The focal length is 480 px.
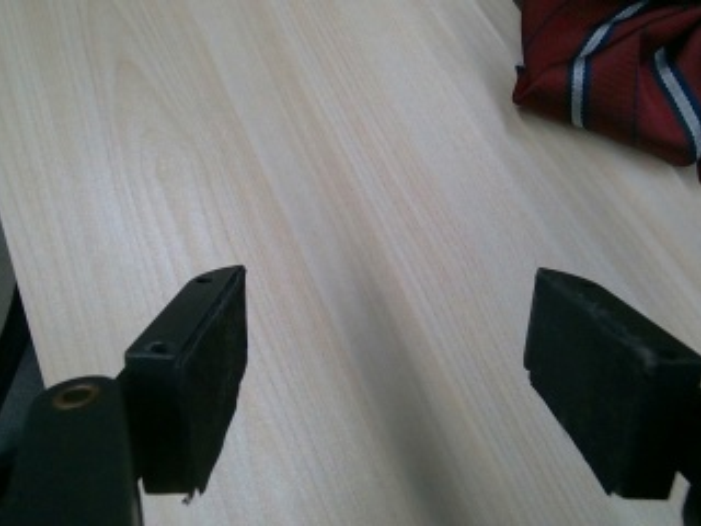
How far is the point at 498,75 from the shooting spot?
0.624 ft

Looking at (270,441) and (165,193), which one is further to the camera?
(165,193)

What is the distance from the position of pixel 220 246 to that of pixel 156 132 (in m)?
0.058

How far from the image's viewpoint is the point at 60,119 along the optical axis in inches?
7.85

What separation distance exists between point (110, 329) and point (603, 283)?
0.178 meters

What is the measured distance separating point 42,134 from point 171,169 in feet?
0.203

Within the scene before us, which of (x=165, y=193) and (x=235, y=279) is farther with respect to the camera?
(x=165, y=193)

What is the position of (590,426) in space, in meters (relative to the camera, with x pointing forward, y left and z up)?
(0.081, -0.041, -0.028)

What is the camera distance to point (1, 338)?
0.251 m

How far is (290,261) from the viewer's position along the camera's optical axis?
0.581 feet

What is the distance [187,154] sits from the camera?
0.627ft

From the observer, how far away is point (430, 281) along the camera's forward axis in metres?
0.172

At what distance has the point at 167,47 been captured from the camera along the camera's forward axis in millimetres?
205

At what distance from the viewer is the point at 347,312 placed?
0.171 metres

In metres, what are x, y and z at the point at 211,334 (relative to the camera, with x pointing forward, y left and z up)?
(0.082, 0.024, -0.012)

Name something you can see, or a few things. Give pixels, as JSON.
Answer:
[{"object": "red striped bow tie", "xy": [667, 75]}]

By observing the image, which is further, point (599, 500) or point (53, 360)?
point (53, 360)

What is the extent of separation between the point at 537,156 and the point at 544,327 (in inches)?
4.18
